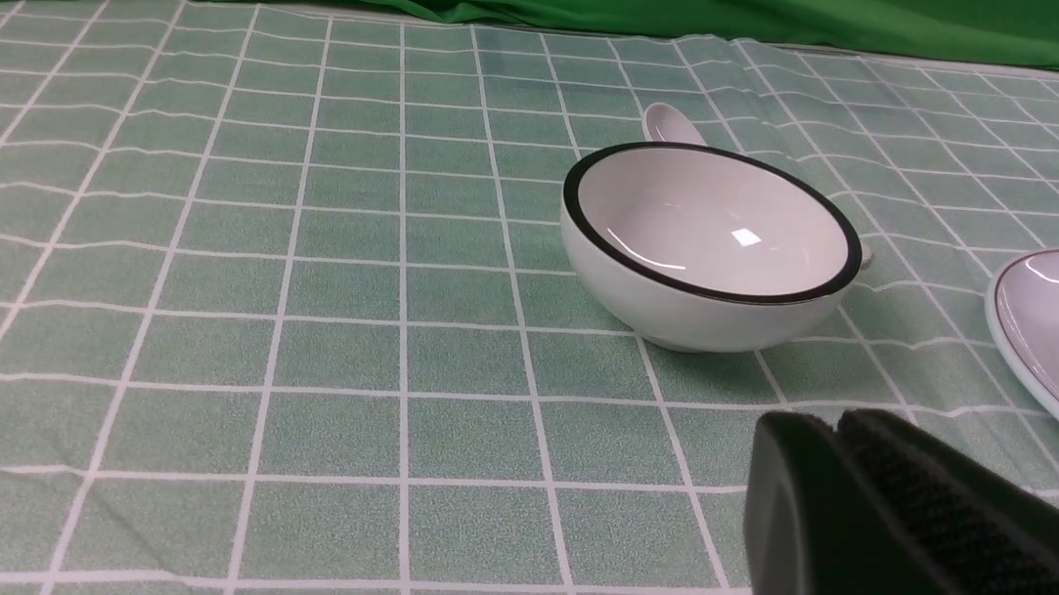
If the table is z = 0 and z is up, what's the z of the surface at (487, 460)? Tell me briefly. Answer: Its height is 0.0 centimeters.
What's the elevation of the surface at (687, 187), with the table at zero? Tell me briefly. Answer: Its height is 3.9 centimeters.
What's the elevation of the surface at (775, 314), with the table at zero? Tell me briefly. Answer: It's 4.8 centimeters up.
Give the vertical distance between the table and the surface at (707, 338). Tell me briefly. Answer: It's 3.1 centimeters up.
